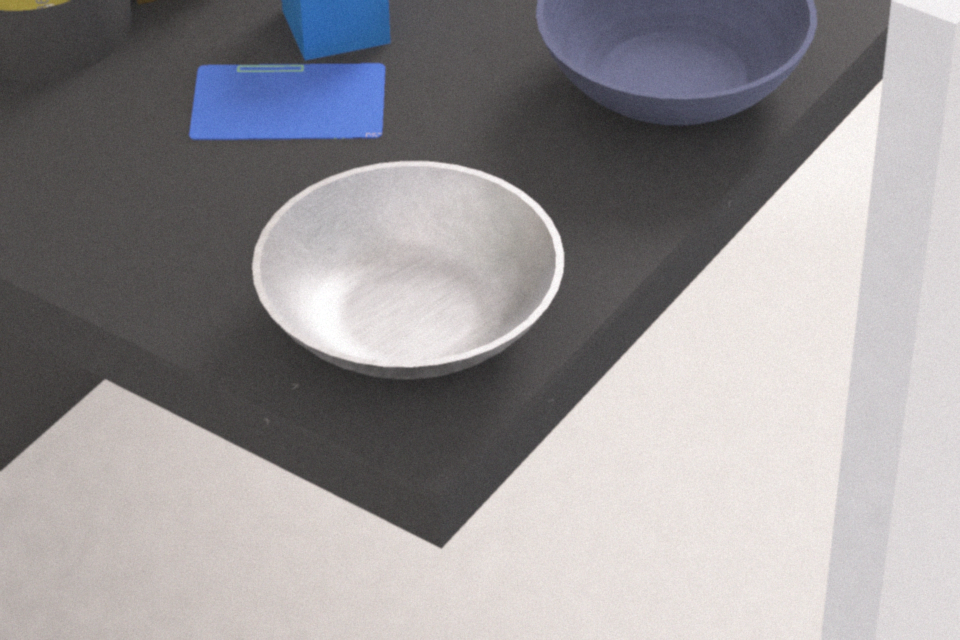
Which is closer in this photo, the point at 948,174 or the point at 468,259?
the point at 948,174

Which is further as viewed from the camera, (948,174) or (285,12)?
(285,12)

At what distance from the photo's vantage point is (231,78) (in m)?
1.23

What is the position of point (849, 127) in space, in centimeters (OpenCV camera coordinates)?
(36.5, -19.0, 264.6)

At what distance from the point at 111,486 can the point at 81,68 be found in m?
1.10

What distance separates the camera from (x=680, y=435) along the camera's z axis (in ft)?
7.65

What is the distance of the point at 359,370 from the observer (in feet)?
3.44

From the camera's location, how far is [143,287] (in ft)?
3.68

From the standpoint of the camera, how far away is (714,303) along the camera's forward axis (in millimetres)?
2458

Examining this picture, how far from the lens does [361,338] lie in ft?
3.58

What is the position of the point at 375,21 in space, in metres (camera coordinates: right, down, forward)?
(-0.048, -0.138, 1.234)

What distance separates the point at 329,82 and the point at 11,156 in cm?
14.8

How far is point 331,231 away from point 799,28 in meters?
0.24

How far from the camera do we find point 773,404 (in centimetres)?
236.0

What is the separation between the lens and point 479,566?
222.3 centimetres

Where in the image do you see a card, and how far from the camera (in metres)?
(288, 102), 1.212 metres

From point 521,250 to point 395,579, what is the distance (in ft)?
3.73

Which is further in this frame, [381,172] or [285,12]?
[285,12]
